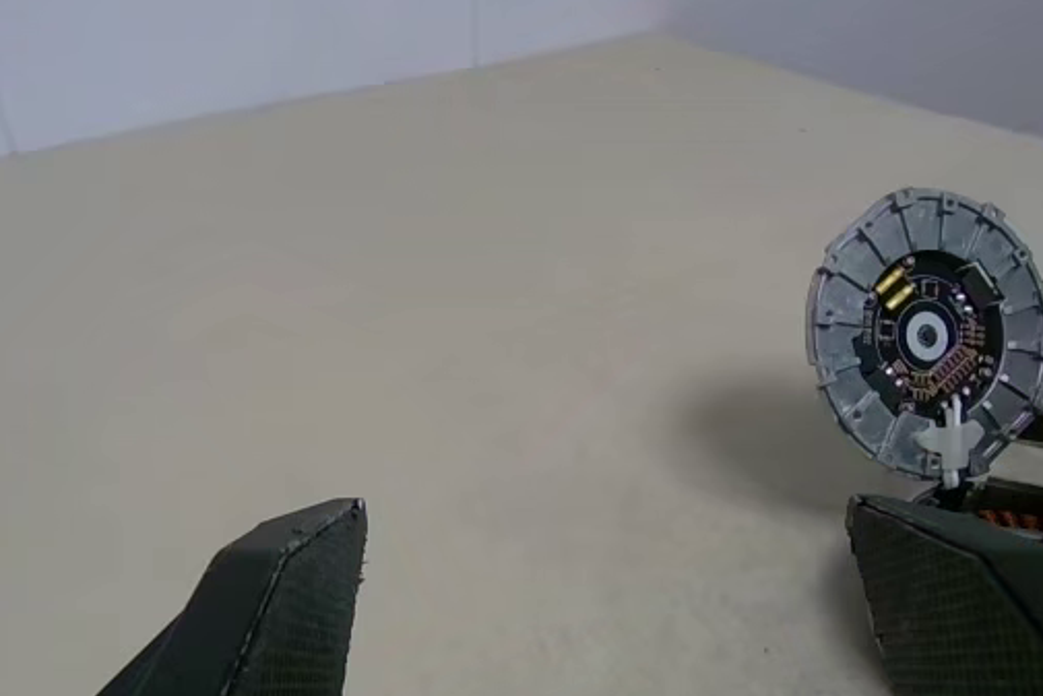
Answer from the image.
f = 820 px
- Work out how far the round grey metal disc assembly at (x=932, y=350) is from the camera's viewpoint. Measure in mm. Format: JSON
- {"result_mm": 235}
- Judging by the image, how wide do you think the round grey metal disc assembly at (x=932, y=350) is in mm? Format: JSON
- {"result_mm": 74}
